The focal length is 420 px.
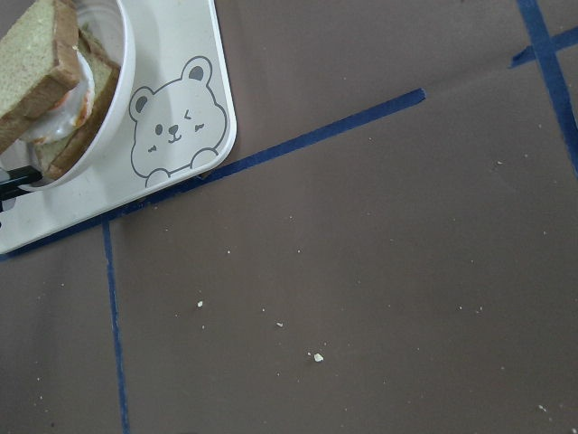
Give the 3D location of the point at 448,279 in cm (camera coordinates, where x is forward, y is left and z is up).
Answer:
(26.6, -10.1, -4.1)

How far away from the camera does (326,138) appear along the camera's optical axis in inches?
12.41

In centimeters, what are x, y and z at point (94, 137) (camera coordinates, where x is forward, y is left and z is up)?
(36.0, 16.9, 6.7)

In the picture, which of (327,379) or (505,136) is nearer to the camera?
(505,136)

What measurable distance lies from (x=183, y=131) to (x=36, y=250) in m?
0.243

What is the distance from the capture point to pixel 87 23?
1.262ft

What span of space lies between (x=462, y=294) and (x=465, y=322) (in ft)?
0.056

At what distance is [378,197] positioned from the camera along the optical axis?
0.958ft

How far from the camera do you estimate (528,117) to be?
9.93 inches

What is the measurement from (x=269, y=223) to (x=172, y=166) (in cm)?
11.8

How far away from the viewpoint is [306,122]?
0.325 metres

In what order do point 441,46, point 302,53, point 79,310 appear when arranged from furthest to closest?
point 79,310
point 302,53
point 441,46

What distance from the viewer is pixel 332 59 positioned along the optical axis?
318 millimetres

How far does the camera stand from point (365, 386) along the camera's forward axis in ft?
0.934

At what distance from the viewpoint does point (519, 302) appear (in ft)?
0.807

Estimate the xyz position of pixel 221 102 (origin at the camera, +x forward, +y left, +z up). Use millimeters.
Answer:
(364, 60, 98)

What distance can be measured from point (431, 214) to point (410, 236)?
0.77 inches

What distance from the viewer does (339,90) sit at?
0.314 m

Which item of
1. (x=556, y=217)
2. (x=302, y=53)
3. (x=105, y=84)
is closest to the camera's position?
(x=556, y=217)

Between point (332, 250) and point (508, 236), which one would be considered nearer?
point (508, 236)

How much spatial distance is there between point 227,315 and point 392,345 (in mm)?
137

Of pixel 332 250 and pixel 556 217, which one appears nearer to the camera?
pixel 556 217

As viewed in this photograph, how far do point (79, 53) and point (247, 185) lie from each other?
0.183 m
